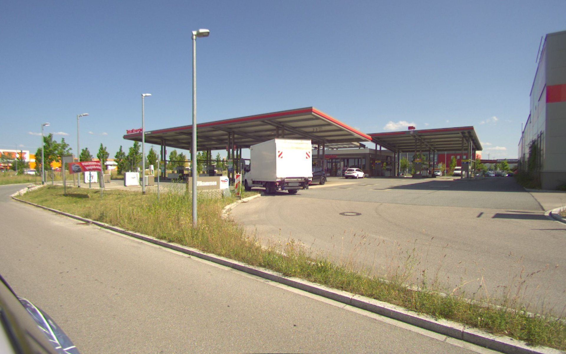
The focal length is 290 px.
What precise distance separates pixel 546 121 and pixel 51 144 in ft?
182

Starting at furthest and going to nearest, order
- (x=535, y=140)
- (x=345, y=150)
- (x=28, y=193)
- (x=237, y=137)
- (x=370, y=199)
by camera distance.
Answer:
(x=345, y=150)
(x=237, y=137)
(x=535, y=140)
(x=28, y=193)
(x=370, y=199)

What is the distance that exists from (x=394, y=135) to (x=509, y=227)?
36.8 m

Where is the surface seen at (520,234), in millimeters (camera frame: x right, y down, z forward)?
(5738, 1339, 6981)

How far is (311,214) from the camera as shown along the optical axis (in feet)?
36.1

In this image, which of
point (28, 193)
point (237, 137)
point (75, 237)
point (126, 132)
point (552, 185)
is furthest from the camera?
point (126, 132)

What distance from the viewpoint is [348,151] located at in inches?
1908

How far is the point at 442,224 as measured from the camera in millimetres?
8497

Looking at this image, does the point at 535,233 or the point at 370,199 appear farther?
the point at 370,199

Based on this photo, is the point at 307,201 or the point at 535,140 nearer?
the point at 307,201

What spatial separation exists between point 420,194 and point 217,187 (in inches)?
479

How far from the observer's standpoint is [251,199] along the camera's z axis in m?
15.6

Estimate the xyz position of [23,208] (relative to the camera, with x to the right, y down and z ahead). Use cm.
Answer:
(-1413, 176, 1628)

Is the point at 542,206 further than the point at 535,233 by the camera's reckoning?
Yes

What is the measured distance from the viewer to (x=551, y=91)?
1760 cm

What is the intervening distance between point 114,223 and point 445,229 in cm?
966

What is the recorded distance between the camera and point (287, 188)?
682 inches

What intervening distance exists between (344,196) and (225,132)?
752 inches

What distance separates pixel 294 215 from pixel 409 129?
3561 cm

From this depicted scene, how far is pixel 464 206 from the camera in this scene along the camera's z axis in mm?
11694

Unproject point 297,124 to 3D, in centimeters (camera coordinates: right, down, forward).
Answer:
(182, -481, 2849)

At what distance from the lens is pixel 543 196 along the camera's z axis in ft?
51.0

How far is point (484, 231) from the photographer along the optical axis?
731cm
